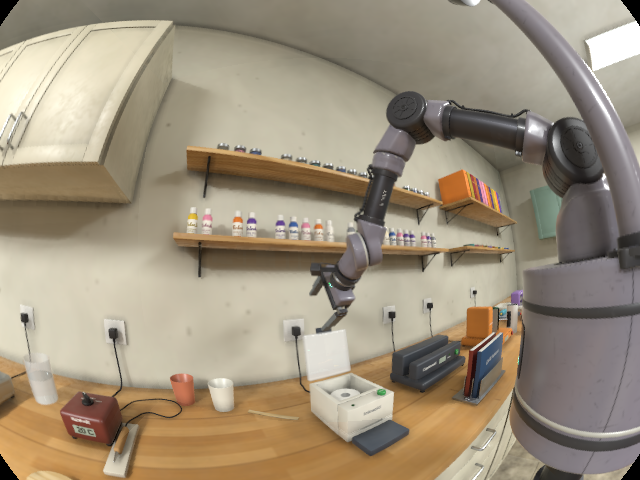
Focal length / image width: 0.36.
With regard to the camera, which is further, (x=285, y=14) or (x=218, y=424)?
(x=285, y=14)

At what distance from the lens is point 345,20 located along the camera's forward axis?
2.907 feet

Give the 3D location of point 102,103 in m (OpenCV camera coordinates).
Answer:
(-0.574, -0.360, 0.339)

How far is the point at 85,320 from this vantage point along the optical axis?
18.06 inches

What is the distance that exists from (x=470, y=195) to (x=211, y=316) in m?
1.579

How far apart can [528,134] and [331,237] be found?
719 millimetres

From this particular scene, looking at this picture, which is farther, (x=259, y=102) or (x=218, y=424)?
(x=259, y=102)

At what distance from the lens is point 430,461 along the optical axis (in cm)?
26.8

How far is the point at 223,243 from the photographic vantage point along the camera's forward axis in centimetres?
65.8

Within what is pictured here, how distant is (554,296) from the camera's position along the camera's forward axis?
16.4 centimetres

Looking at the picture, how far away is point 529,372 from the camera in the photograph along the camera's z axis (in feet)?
0.612

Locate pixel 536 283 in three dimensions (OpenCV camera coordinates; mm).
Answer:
(281, 56, 204)

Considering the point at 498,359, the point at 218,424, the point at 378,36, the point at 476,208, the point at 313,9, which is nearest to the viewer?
the point at 218,424

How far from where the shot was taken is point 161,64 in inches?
20.66

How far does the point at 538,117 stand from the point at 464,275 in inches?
61.75

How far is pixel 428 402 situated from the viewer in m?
0.509

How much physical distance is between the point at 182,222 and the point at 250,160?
317 mm

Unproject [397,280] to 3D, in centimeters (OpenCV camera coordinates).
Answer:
(39.8, 20.8, 113.5)

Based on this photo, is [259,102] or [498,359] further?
[259,102]

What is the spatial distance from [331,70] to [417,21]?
0.643m

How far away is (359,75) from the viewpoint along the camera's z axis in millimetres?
1331

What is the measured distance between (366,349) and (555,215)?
2789 mm

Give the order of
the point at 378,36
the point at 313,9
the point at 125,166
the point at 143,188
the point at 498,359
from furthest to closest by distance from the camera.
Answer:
the point at 378,36 > the point at 313,9 > the point at 143,188 > the point at 498,359 > the point at 125,166
